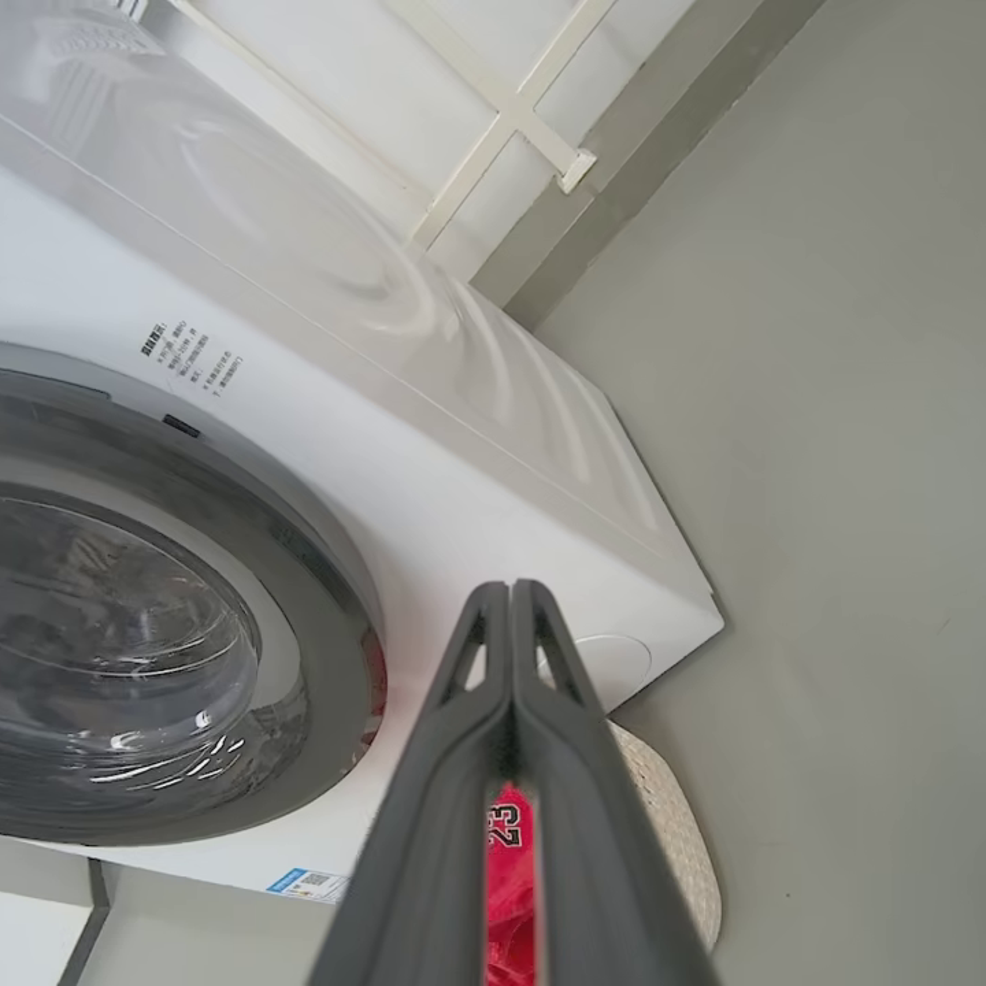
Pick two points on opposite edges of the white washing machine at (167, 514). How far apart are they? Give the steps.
Physical span ≈ 79.0 cm
Endpoints: (167, 55), (167, 870)
Apparent span = 870 - 55 = 815 px
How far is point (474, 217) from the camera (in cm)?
133.6
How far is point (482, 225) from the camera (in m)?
1.35
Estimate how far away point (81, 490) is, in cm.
39.3
